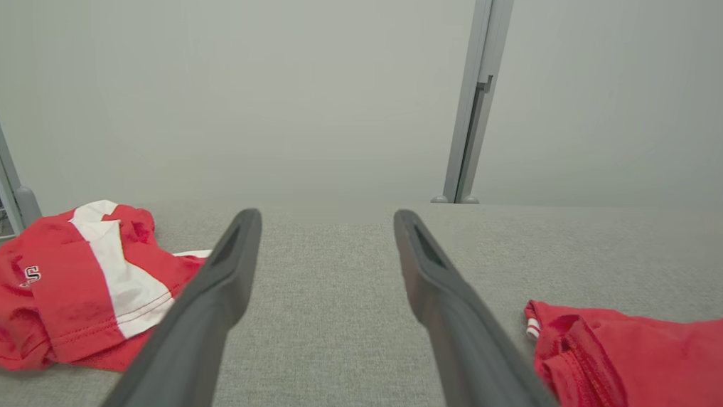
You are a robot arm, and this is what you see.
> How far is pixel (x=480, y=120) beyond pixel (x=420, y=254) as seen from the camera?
64.2 centimetres
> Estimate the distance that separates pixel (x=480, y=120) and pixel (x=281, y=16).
44.2 centimetres
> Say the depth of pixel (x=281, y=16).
61.4 centimetres
